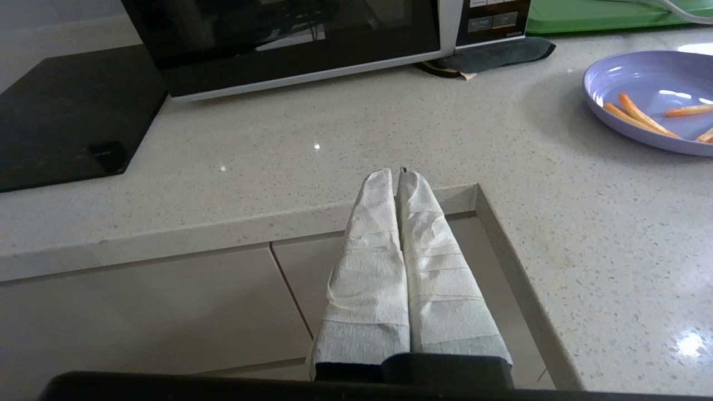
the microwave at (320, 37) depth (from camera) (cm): 44.2
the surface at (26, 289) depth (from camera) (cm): 35.3
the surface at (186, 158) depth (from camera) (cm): 42.9
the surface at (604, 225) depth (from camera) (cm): 29.5
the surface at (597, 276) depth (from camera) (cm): 26.4
